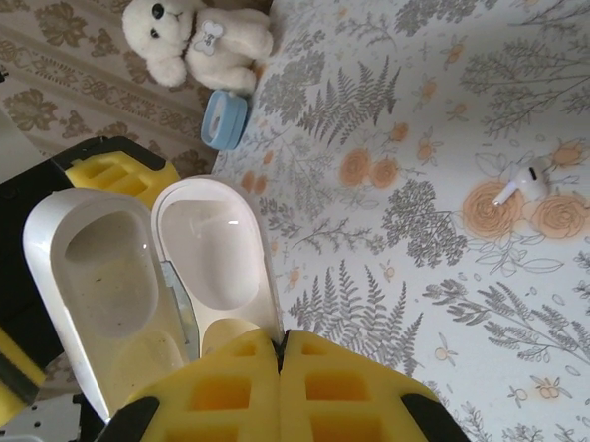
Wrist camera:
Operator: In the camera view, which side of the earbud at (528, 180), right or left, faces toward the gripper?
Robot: Left.
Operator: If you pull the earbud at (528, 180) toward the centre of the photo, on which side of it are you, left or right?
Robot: Left.
